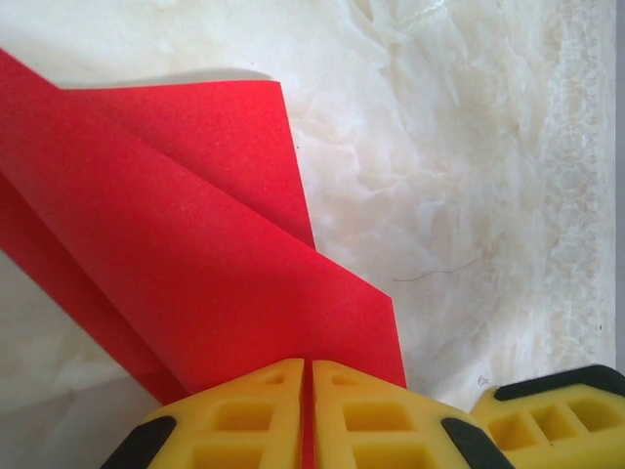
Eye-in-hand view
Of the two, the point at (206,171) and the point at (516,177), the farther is the point at (516,177).
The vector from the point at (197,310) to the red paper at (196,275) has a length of 0.7 centimetres.
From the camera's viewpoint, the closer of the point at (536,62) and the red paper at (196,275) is the red paper at (196,275).
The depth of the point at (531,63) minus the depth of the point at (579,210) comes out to -9.9 centimetres.
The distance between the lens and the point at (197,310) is 8.0 centimetres.
